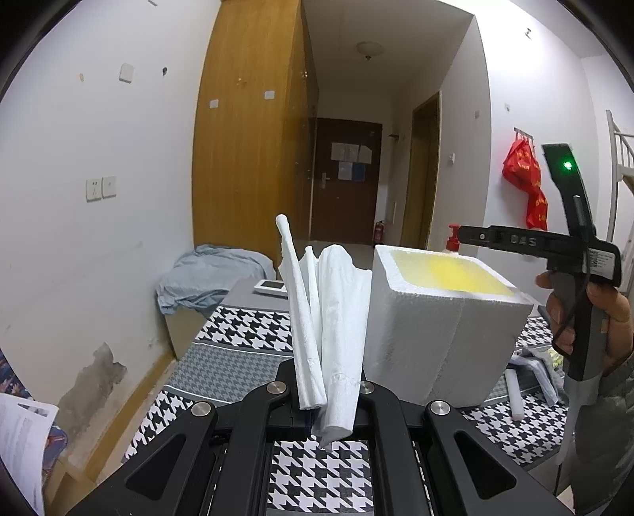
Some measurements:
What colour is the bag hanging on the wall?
The hanging bag is red.
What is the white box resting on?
A table with a houndstooth-patterned cloth
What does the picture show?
A black gripper holds folded white material near a white foam box on a cloth-covered table, while a hand holds another black device at the right.
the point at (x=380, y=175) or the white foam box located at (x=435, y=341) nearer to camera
white foam box located at (x=435, y=341)
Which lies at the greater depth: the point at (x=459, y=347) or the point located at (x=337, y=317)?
point at (x=459, y=347)
